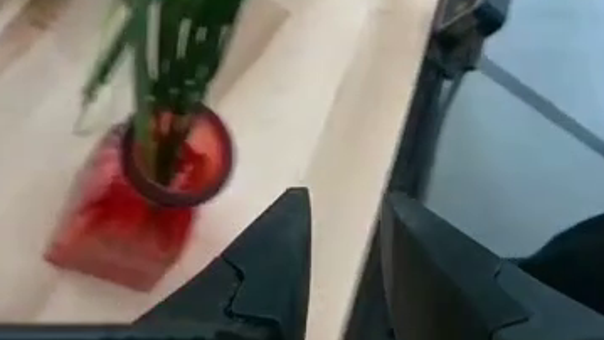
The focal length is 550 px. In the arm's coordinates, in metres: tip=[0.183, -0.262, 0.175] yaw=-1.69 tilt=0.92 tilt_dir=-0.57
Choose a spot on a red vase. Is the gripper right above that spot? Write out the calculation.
Red vase: at (121, 234)
Where the gripper would land: (137, 313)
Offset right in the image ≈ -0.022 m
Offset up in the image ≈ 0.022 m
Image right, in the arm's axes = (cos(yaw), sin(yaw)) = (cos(-1.69), sin(-1.69)) = (-0.119, -0.993)
Image up, in the arm's axes = (-sin(yaw), cos(yaw)) = (0.993, -0.119)
Move = offset right * image right + offset up * image up = -0.022 * (-0.119, -0.993) + 0.022 * (0.993, -0.119) = (0.024, 0.019) m
Goal = tip + move = (0.183, -0.262) + (0.024, 0.019) = (0.207, -0.243) m
Distance to move = sqrt(0.024^2 + 0.019^2) = 0.031 m
Lined up (within 0.02 m)? 0.031 >= 0.02, so no
